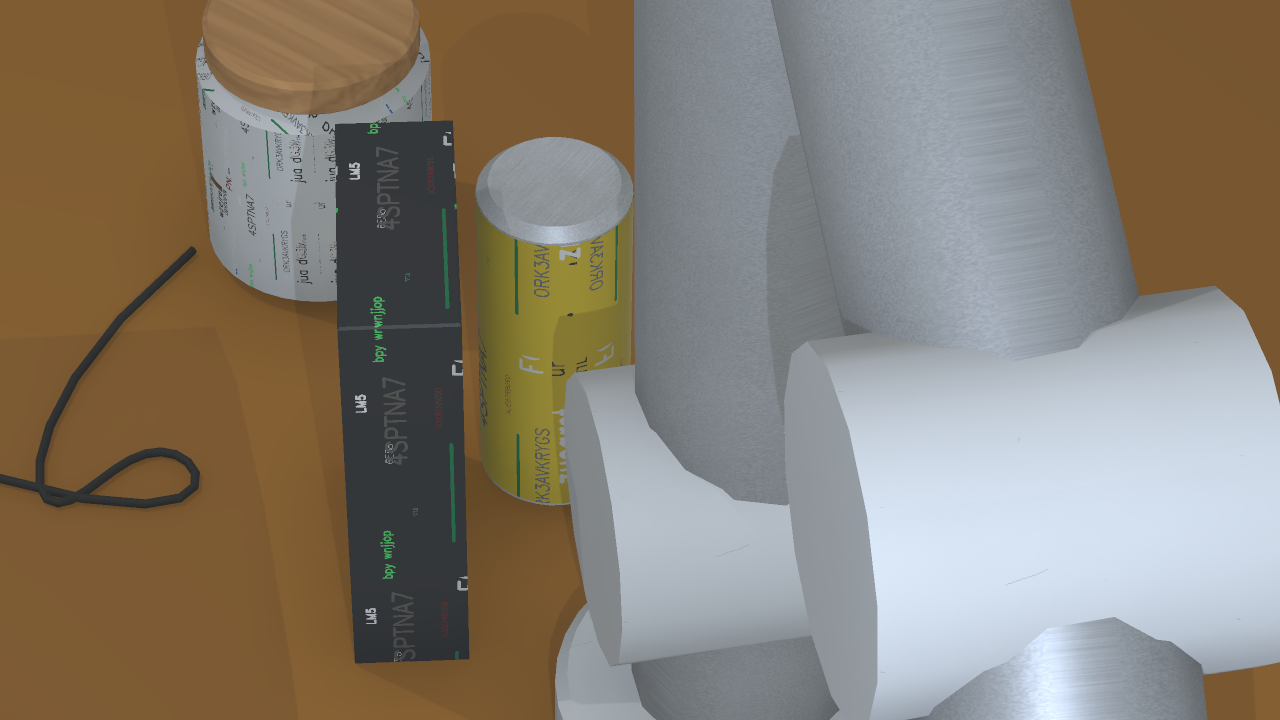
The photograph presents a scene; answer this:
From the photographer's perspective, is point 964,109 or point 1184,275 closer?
point 964,109

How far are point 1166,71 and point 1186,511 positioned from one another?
0.703 metres

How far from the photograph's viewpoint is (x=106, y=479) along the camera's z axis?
4.730 feet

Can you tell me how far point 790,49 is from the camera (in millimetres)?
984

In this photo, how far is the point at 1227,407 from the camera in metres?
0.936

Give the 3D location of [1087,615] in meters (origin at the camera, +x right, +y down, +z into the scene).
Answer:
(0.103, 0.059, 0.934)

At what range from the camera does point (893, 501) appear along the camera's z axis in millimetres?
920

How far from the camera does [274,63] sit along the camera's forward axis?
144.2 cm

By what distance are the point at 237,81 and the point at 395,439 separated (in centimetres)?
19.5

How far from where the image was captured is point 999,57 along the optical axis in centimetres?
95.9

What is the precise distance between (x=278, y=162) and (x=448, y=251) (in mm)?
176

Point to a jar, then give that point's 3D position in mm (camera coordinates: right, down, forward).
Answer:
(288, 121), at (-125, -85, 1445)

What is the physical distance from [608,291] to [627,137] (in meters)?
0.219

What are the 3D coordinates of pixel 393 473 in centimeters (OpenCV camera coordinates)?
(-8.0, 3.7, 131.9)

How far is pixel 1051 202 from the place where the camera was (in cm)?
95.4

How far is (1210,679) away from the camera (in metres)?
1.385

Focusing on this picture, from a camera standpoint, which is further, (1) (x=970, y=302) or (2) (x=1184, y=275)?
(2) (x=1184, y=275)

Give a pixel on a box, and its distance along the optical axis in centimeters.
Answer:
[402,389], 129.2 centimeters

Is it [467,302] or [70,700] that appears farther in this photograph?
[467,302]
